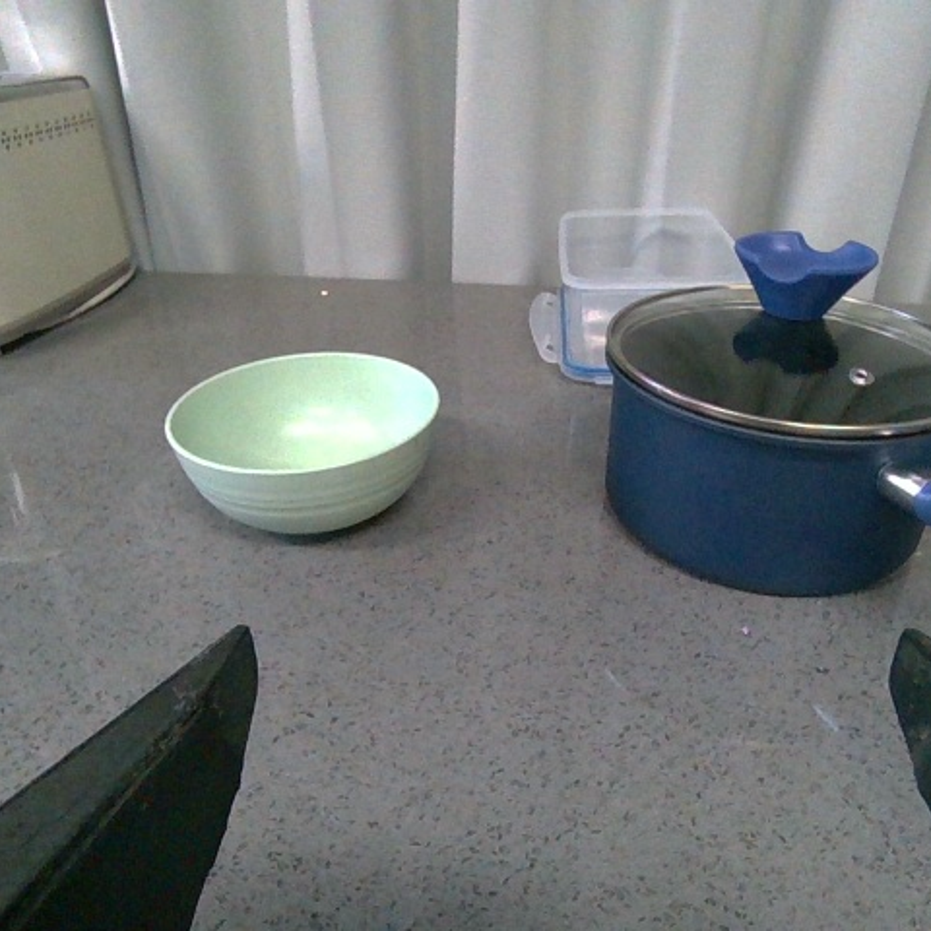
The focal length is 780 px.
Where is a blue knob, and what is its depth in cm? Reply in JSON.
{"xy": [798, 280], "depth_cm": 32.7}
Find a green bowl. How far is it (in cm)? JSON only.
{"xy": [297, 445], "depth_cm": 44.0}
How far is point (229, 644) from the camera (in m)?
0.093
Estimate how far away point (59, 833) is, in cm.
6.4
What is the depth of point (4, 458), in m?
0.460
